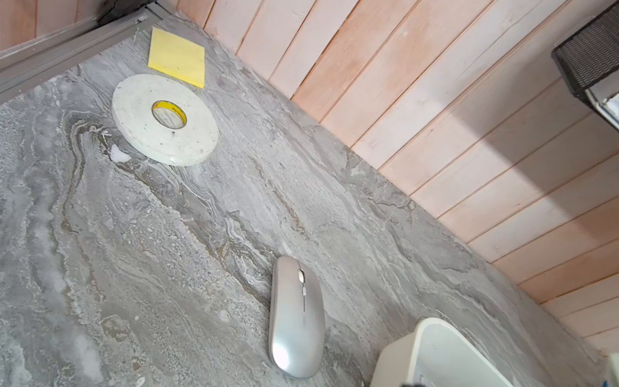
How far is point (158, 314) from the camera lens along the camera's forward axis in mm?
248

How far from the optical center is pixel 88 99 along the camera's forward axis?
318 millimetres

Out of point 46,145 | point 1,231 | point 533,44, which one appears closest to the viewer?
point 1,231

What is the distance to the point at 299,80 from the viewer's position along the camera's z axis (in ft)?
1.90

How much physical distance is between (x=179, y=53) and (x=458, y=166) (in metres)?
0.47

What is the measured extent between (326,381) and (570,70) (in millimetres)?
403

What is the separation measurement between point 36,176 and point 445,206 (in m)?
0.62

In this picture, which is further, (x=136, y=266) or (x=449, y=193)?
(x=449, y=193)

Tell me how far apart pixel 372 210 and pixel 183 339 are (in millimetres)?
345

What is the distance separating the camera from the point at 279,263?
336 millimetres

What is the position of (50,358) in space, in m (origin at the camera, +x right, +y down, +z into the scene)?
(-0.170, 0.102, 0.190)

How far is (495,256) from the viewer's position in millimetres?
695

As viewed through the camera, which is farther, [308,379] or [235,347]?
[308,379]

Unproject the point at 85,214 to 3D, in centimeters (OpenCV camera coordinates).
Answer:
(-18.9, 1.7, 25.4)

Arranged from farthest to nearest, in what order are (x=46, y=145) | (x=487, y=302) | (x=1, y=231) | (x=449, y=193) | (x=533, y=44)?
(x=449, y=193)
(x=487, y=302)
(x=533, y=44)
(x=46, y=145)
(x=1, y=231)

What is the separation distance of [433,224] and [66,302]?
55.0 cm

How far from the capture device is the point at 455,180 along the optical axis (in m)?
0.63

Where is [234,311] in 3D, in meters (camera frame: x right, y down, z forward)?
(-0.069, 0.101, 0.294)

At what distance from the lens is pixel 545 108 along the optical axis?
554 mm

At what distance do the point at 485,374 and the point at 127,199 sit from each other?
1.250 ft

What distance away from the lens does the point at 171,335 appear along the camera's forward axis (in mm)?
246

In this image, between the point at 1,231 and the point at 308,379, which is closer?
the point at 1,231

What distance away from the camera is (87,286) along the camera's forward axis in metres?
0.23
